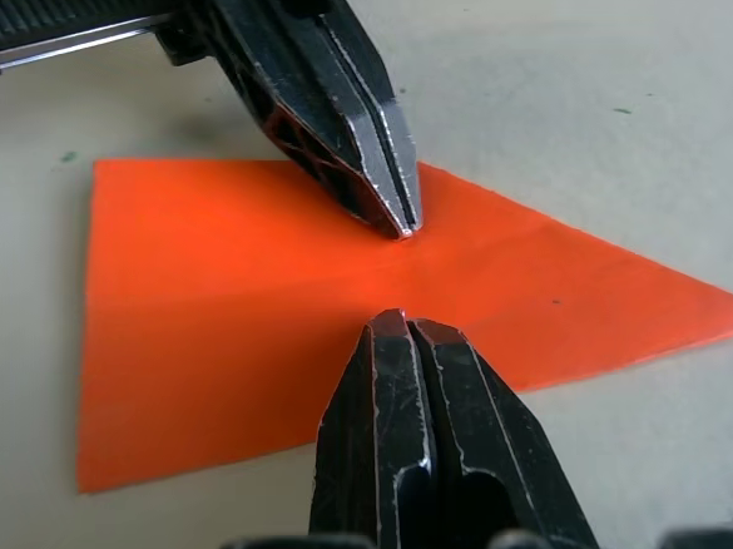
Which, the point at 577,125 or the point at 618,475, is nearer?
the point at 618,475

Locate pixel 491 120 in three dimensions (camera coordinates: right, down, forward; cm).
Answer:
(3.8, -4.6, 14.6)

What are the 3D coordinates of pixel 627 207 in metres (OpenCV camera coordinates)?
(0.069, -0.018, 0.128)

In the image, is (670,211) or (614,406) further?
(670,211)

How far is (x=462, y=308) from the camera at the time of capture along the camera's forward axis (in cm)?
10.8

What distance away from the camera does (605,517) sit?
0.293 ft

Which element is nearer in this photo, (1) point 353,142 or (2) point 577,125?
(1) point 353,142

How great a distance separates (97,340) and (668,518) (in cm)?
11.7

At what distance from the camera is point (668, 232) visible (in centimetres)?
12.2

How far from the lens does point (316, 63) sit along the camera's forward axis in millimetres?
104

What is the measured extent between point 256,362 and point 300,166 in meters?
0.049

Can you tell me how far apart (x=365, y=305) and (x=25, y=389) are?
0.070 m

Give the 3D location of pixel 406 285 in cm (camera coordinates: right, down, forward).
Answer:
(0.9, 0.2, 11.2)

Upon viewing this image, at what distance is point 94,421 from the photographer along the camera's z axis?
3.67 inches

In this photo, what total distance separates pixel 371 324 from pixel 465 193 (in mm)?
61

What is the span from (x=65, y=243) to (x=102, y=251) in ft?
0.042

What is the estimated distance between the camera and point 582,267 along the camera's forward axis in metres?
0.112

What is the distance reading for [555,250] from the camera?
0.115 metres

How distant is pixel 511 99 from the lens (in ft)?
0.497

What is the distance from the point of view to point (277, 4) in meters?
0.106

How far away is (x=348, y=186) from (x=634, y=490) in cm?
8.6
